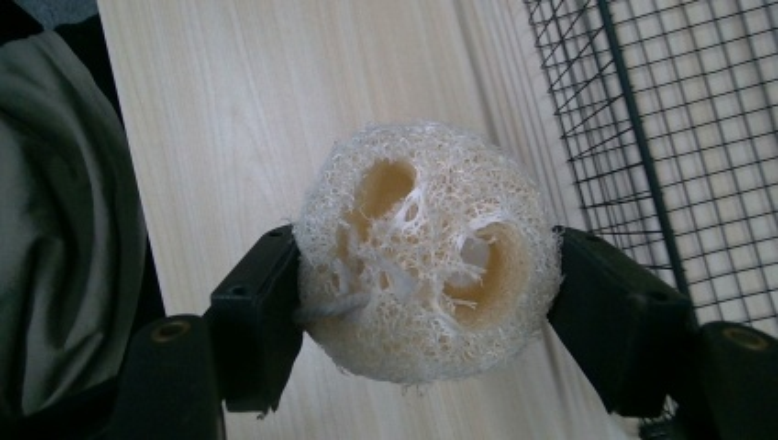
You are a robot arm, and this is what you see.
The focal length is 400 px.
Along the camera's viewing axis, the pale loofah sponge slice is 0.074 metres out.
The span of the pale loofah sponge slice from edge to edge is 0.050 metres.
